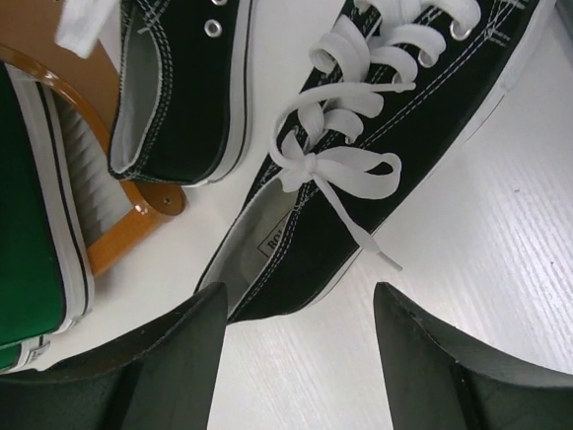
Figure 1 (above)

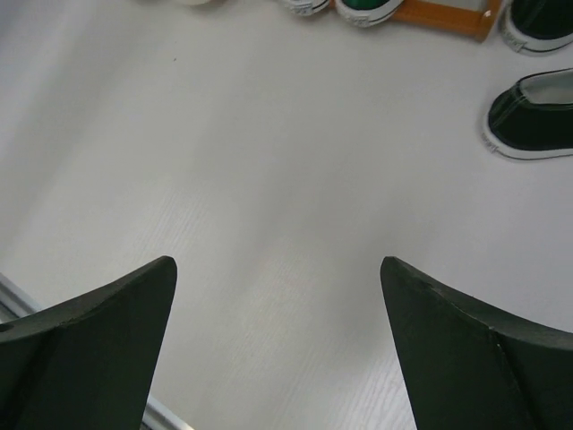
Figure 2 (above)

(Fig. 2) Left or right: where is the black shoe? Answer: right
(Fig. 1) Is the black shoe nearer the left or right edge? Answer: left
